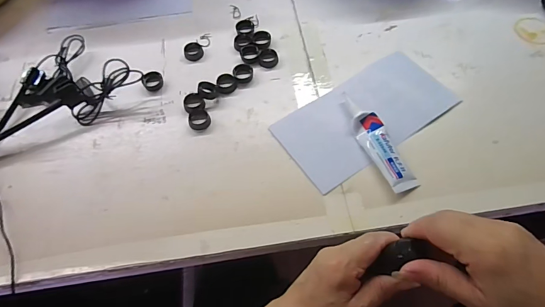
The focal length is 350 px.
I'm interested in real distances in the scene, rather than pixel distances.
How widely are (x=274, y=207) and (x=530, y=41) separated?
456 millimetres

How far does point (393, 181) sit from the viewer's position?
15.91 inches

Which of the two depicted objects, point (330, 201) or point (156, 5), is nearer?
point (330, 201)

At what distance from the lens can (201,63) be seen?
52.4cm

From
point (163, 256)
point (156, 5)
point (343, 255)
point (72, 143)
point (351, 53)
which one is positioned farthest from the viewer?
point (156, 5)

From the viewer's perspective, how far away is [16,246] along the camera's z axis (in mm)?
388

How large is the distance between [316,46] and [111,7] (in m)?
0.36

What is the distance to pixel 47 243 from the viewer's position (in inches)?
15.37

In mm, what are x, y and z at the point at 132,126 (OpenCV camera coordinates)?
(-188, -36, 472)

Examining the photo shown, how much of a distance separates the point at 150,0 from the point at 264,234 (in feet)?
1.51

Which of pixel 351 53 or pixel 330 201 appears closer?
pixel 330 201

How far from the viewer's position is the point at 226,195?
0.41m

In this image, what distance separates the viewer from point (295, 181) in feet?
1.38

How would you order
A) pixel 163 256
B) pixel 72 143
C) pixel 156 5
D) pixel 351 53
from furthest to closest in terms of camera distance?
pixel 156 5 > pixel 351 53 > pixel 72 143 > pixel 163 256

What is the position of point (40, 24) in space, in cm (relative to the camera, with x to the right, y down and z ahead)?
(-38.3, -21.4, 58.1)

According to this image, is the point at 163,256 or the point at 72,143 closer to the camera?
the point at 163,256

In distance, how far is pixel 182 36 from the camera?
554 mm

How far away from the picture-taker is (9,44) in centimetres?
55.5

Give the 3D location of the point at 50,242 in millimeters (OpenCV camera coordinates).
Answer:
(-247, 99, 391)

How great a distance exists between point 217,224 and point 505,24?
1.724 feet

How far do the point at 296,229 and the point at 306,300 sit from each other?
0.10 m

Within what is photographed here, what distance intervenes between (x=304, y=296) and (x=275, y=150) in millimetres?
191

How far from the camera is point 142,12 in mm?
591
